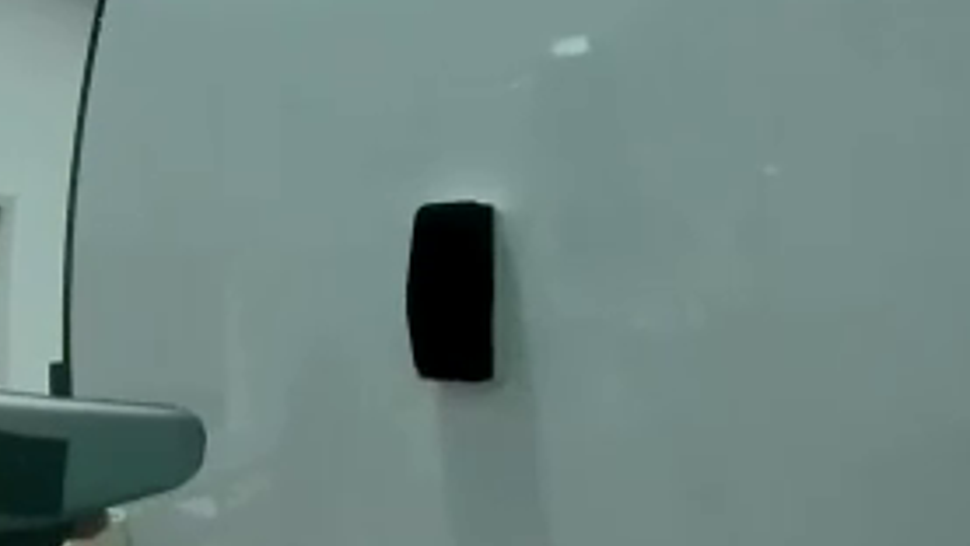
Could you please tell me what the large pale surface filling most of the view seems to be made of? Smooth, glossy whiteboard-like material
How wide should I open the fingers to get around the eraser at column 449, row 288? 5.4 cm.
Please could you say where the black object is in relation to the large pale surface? The black object is on the large pale surface.
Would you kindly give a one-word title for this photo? Whiteboard
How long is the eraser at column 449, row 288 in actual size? 11.1 cm.
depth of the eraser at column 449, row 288 31.7 cm.
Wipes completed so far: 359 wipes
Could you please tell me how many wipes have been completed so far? 359 wipes
